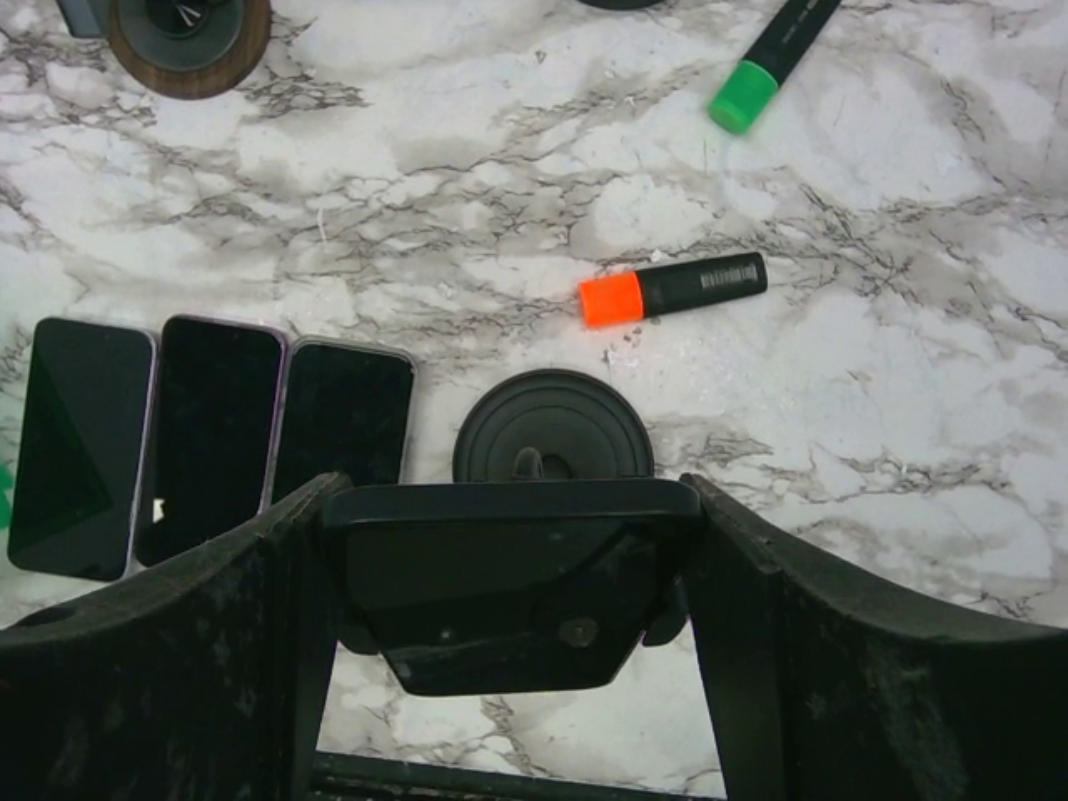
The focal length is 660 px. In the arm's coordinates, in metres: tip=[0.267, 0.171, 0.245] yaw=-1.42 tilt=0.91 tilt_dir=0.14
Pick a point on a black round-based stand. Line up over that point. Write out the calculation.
Black round-based stand: at (546, 424)
Spot straight below the gripper: (513, 491)
Offset right in the image ≈ 0.010 m
Offset up in the image ≈ 0.018 m
Image right, in the arm's axes = (cos(yaw), sin(yaw)) = (cos(-1.42), sin(-1.42)) = (0.150, -0.989)
Image up, in the arm's axes = (-sin(yaw), cos(yaw)) = (0.989, 0.150)
Move = offset right × image right + offset up × image up = 0.010 × (0.150, -0.989) + 0.018 × (0.989, 0.150) = (0.019, -0.007) m
Goal = tip + move = (0.267, 0.171) + (0.019, -0.007) = (0.286, 0.164) m
Distance to move = √(0.019² + (-0.007)²) = 0.02025 m
Lined up before moving (within 0.02 m)? 0.02025 ≥ 0.02, so no
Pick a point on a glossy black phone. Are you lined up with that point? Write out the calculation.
Glossy black phone: at (346, 391)
Spot straight below the gripper: (513, 491)
Offset right in the image ≈ -0.101 m
Offset up in the image ≈ 0.038 m
Image right, in the arm's axes = (cos(yaw), sin(yaw)) = (cos(-1.42), sin(-1.42)) = (0.150, -0.989)
Image up, in the arm's axes = (-sin(yaw), cos(yaw)) = (0.989, 0.150)
Move = offset right × image right + offset up × image up = -0.101 × (0.150, -0.989) + 0.038 × (0.989, 0.150) = (0.022, 0.106) m
Goal = tip + move = (0.267, 0.171) + (0.022, 0.106) = (0.289, 0.277) m
Distance to move = √(0.022² + 0.106²) = 0.108 m
Lined up (within 0.02 m)? 0.108 ≥ 0.02, so no
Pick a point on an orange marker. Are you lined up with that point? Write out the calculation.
Orange marker: at (691, 284)
Spot straight below the gripper: (513, 491)
Offset right in the image ≈ 0.092 m
Offset up in the image ≈ 0.093 m
Image right, in the arm's axes = (cos(yaw), sin(yaw)) = (cos(-1.42), sin(-1.42)) = (0.150, -0.989)
Image up, in the arm's axes = (-sin(yaw), cos(yaw)) = (0.989, 0.150)
Move = offset right × image right + offset up × image up = 0.092 × (0.150, -0.989) + 0.093 × (0.989, 0.150) = (0.106, -0.077) m
Goal = tip + move = (0.267, 0.171) + (0.106, -0.077) = (0.373, 0.094) m
Distance to move = √(0.106² + (-0.077)²) = 0.131 m
Lined up (within 0.02 m)? 0.131 ≥ 0.02, so no
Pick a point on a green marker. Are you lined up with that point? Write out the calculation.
Green marker: at (788, 37)
Spot straight below the gripper: (513, 491)
Offset right in the image ≈ 0.149 m
Offset up in the image ≈ 0.231 m
Image right, in the arm's axes = (cos(yaw), sin(yaw)) = (cos(-1.42), sin(-1.42)) = (0.150, -0.989)
Image up, in the arm's axes = (-sin(yaw), cos(yaw)) = (0.989, 0.150)
Move = offset right × image right + offset up × image up = 0.149 × (0.150, -0.989) + 0.231 × (0.989, 0.150) = (0.251, -0.113) m
Goal = tip + move = (0.267, 0.171) + (0.251, -0.113) = (0.518, 0.058) m
Distance to move = √(0.251² + (-0.113)²) = 0.275 m
Lined up (within 0.02 m)? 0.275 ≥ 0.02, so no
